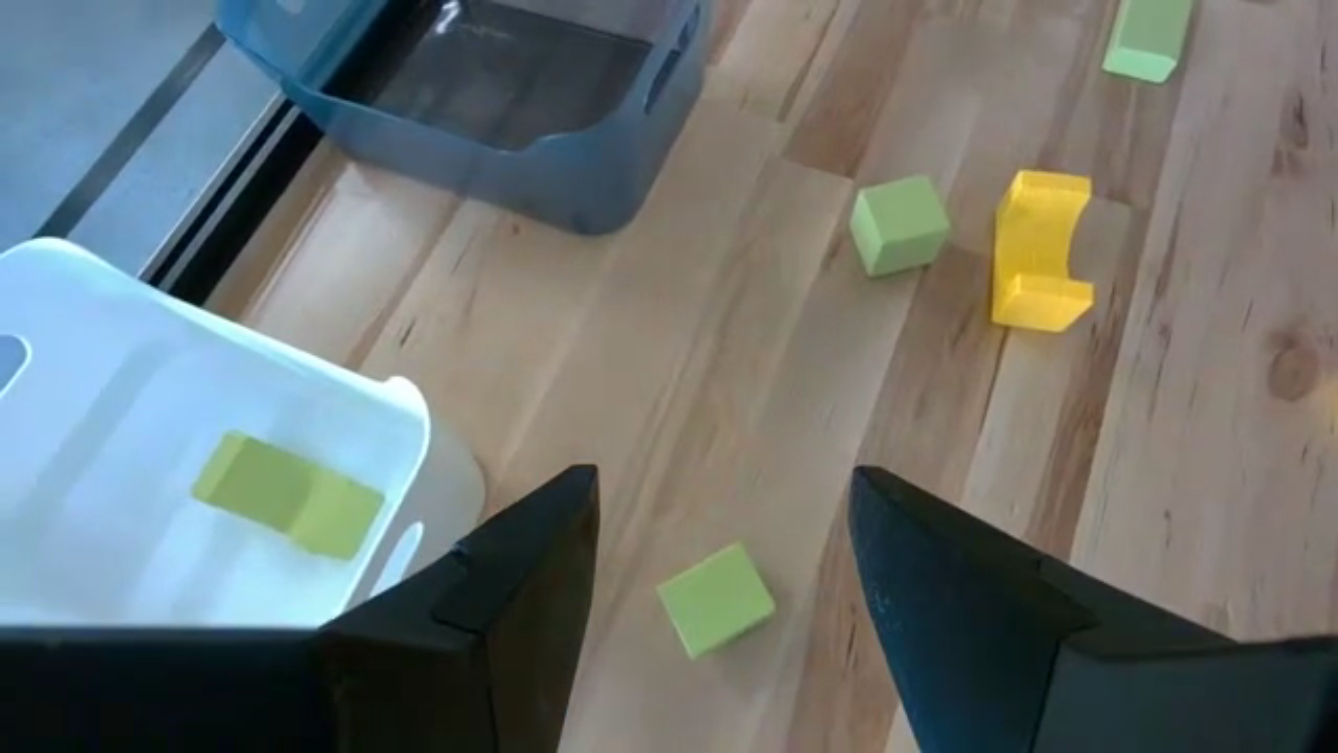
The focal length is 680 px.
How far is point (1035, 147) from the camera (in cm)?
33.0
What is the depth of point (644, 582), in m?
0.272
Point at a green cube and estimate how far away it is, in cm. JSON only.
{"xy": [900, 224], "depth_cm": 28.7}
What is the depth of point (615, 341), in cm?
31.1
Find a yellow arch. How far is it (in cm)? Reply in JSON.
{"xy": [1040, 252], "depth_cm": 29.7}
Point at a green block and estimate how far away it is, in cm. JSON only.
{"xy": [716, 599], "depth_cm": 25.2}
